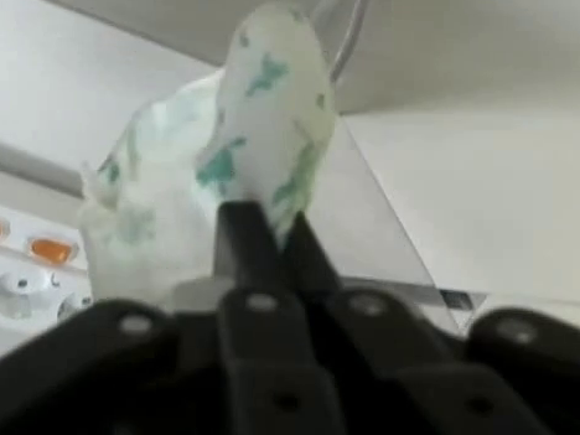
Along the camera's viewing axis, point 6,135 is 466 millimeters out.
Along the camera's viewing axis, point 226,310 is 128 millimeters out.
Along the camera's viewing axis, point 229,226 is 159 millimeters out.
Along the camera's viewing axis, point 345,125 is 525 millimeters out.
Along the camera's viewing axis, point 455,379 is 110 millimeters out.
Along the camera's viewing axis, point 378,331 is 128 millimeters out.
